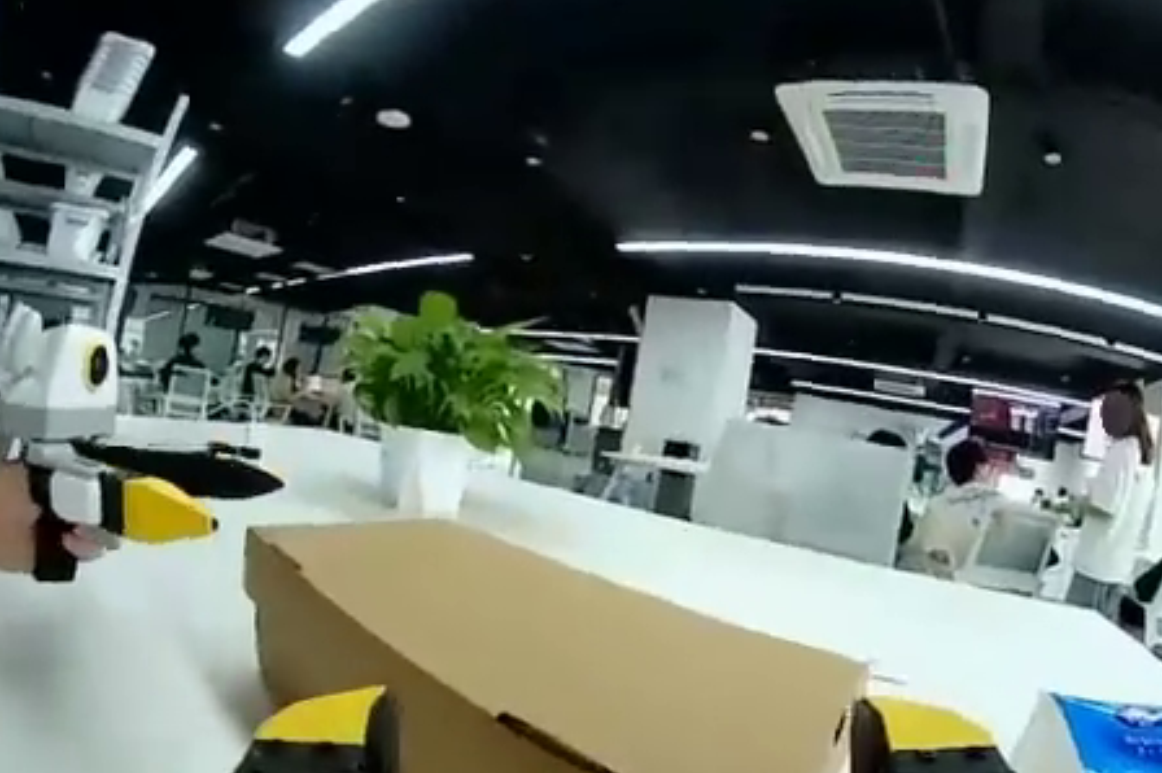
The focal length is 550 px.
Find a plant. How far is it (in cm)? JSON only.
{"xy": [434, 369], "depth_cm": 74.8}
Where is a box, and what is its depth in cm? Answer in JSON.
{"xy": [623, 756], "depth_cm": 13.1}
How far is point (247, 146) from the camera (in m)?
2.965
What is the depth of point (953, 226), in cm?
288.3
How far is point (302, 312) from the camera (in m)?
5.122
